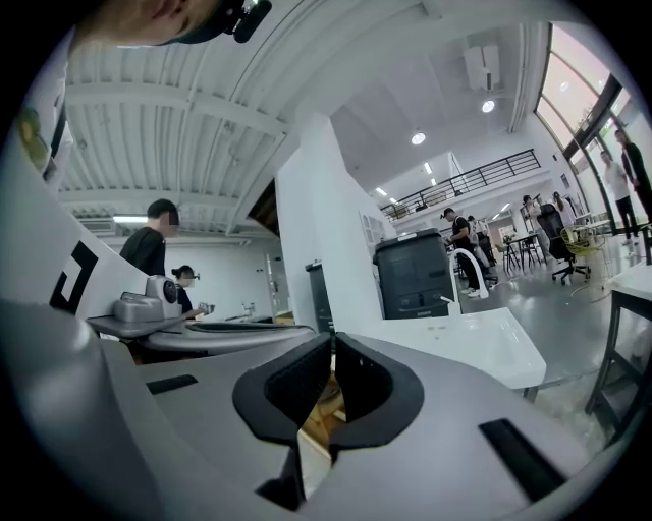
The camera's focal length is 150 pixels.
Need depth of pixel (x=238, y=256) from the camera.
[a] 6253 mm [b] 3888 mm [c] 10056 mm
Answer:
b
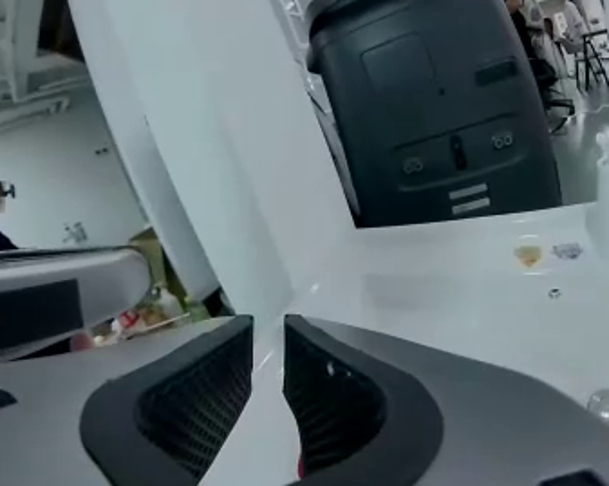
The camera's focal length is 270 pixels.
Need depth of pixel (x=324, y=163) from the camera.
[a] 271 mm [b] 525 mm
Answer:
b
